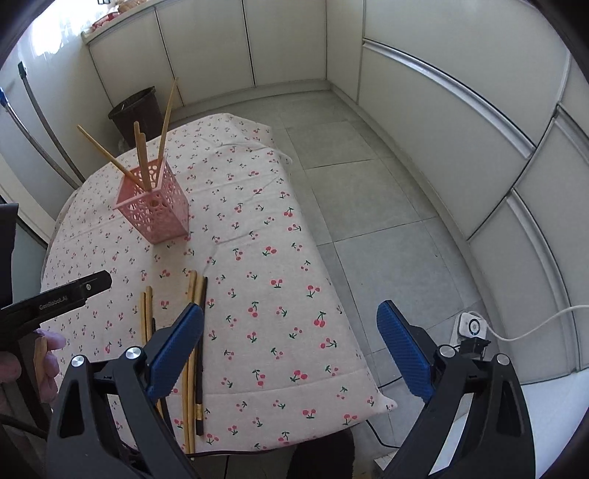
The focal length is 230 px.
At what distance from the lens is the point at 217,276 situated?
274mm

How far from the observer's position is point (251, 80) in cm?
96.6

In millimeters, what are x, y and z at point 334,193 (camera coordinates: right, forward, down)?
(134, 678, -154)

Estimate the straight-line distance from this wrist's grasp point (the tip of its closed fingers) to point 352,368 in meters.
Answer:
0.139

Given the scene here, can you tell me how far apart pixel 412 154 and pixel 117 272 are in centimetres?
81.5

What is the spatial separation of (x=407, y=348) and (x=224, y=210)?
306 millimetres

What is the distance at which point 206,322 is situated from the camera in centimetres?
24.4

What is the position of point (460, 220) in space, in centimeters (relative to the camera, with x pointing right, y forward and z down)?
(45.1, 47.6, -6.0)

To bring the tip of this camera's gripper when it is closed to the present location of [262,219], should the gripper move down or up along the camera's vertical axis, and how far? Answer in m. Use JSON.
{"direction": "up", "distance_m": 0.070}

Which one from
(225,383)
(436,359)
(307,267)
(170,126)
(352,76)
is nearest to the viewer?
(436,359)

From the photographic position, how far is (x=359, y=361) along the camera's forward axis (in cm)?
21.3

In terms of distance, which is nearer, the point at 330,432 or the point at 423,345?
the point at 423,345

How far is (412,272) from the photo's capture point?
1.730 ft

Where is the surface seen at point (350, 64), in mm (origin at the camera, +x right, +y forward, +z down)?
(260, 734, -776)

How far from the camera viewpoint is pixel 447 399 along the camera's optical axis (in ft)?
0.137

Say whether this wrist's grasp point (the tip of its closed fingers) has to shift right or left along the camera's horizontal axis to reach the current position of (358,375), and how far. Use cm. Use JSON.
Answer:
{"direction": "right", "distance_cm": 7.1}

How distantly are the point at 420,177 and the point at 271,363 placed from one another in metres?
0.708

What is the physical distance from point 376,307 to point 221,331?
0.382 m

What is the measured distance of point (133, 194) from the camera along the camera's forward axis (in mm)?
259

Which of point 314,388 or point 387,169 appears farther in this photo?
point 387,169

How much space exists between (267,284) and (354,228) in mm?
408

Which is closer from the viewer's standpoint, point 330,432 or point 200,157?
point 330,432

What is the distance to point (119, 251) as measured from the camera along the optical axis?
0.306 meters

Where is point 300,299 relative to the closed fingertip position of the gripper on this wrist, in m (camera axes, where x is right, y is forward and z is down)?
(0.010, 0.123, 0.027)

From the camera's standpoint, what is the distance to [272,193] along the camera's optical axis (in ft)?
1.112

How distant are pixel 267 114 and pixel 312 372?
1.088 m

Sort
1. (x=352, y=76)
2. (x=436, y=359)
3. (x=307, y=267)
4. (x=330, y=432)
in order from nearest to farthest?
(x=436, y=359) → (x=330, y=432) → (x=307, y=267) → (x=352, y=76)
